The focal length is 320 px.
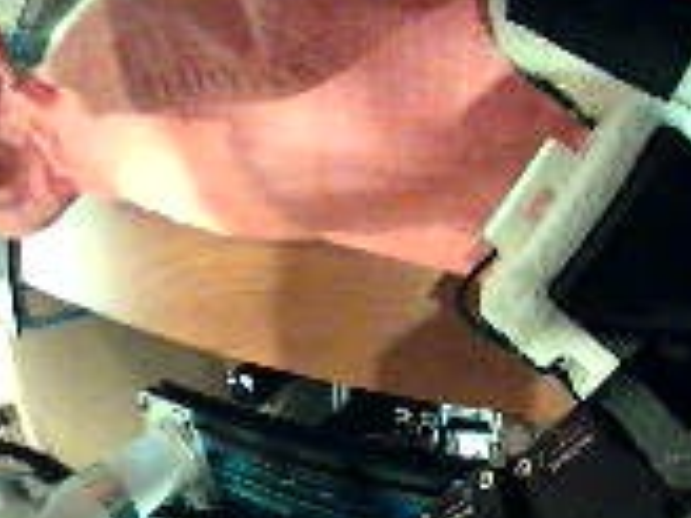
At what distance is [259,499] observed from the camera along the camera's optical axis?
0.366 meters

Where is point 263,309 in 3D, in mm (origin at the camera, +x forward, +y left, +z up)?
(259, 68, -41)

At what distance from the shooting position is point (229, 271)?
10.66 inches

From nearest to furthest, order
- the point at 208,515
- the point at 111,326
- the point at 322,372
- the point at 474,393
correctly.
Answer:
the point at 474,393 → the point at 322,372 → the point at 208,515 → the point at 111,326

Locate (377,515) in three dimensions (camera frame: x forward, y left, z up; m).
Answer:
(0.293, -0.028, -0.292)

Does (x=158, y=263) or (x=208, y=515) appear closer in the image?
(x=158, y=263)

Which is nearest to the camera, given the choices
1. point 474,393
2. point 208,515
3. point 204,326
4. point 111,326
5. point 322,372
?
point 474,393

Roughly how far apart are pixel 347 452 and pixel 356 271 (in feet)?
0.727

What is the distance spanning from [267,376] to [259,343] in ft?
0.607

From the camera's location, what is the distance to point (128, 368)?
1744 mm

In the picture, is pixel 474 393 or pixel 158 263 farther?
pixel 158 263

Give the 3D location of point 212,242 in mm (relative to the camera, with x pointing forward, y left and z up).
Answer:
(277, 118, 16)

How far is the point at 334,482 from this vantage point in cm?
31.2

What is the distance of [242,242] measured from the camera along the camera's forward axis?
26.3cm

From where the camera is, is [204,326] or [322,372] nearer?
[322,372]

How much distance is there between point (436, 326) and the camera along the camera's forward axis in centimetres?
20.2

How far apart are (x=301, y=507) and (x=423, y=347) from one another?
0.310 metres

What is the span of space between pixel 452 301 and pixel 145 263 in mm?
317

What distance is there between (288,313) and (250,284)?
4.3cm

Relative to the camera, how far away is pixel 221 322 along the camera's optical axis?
281 mm

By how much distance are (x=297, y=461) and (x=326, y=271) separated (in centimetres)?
25.2

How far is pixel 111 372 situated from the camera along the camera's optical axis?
6.130 ft

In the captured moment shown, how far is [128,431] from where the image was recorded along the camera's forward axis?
1.905 meters
